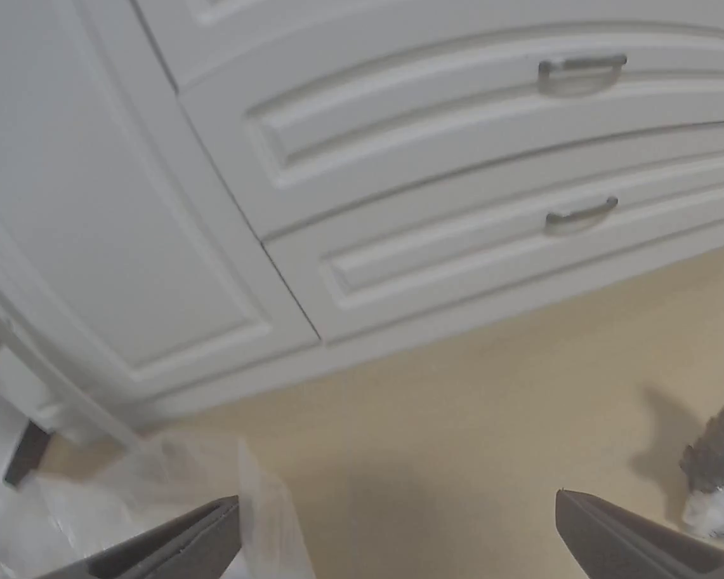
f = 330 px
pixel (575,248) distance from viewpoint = 0.41 m
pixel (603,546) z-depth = 0.05 m
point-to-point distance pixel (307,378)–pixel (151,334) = 0.26 m
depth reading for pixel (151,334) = 0.46 m
